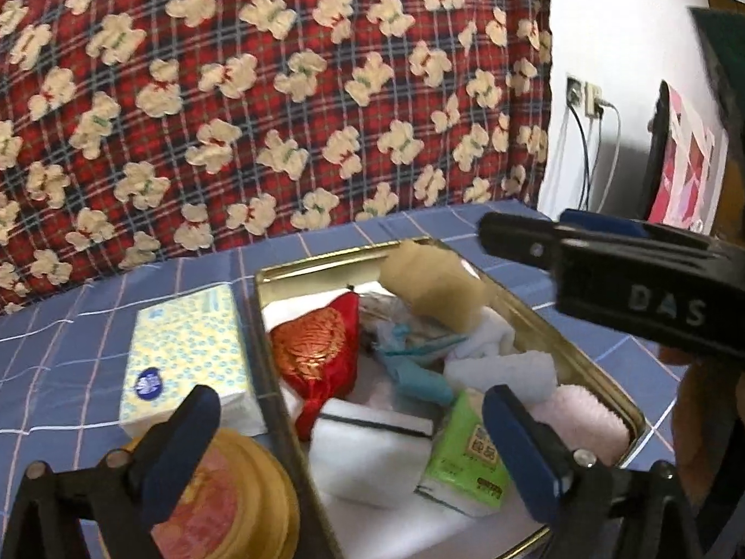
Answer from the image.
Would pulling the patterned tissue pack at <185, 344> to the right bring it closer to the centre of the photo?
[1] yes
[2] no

[1] yes

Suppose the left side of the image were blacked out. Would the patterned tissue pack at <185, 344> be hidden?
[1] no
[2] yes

[2] yes

